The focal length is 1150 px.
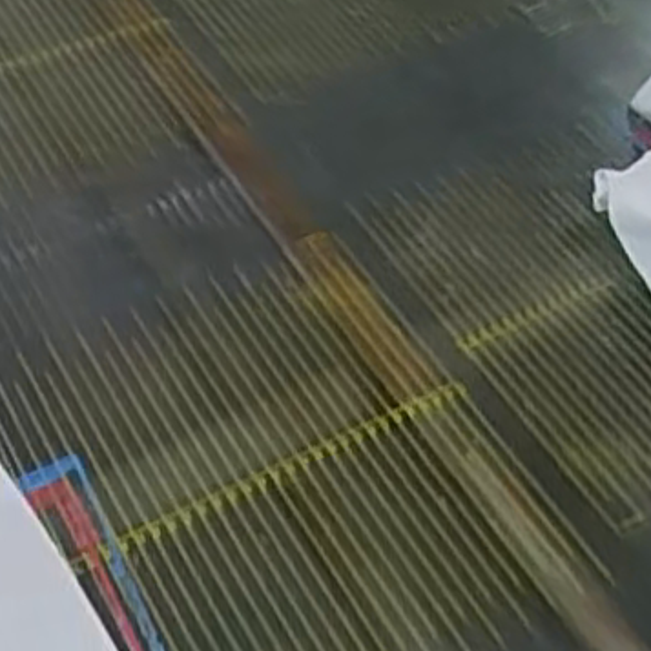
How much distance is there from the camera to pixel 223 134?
2.878ft

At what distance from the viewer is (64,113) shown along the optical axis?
0.857 metres

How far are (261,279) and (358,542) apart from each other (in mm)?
188

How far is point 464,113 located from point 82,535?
1.516ft

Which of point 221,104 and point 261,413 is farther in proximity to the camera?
point 221,104

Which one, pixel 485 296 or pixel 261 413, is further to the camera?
pixel 485 296

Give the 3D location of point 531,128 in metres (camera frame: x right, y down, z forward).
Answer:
(0.164, -0.159, 0.941)

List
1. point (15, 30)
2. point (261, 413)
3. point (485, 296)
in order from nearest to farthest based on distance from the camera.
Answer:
1. point (261, 413)
2. point (485, 296)
3. point (15, 30)

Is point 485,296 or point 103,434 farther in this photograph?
point 485,296

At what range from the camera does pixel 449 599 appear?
68.2cm

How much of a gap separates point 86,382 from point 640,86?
535 millimetres

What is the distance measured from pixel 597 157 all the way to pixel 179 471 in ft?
1.380

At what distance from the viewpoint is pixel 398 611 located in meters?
0.671

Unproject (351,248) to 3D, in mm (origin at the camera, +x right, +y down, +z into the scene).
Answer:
(17, -55, 818)

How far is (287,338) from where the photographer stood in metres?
0.767

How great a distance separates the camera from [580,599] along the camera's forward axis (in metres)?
0.702

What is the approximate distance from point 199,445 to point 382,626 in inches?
5.71

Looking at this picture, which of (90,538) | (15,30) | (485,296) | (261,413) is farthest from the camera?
(15,30)

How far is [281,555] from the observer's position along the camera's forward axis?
0.679 metres

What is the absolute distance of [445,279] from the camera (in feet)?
2.697

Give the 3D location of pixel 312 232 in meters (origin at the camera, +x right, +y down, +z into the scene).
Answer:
(-0.009, -0.066, 0.823)

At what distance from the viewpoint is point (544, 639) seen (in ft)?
2.229

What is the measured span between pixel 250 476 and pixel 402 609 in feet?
0.363
